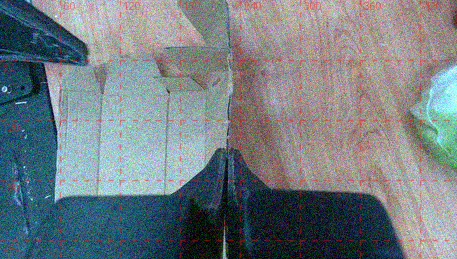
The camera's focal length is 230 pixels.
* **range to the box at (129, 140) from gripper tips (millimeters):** 178
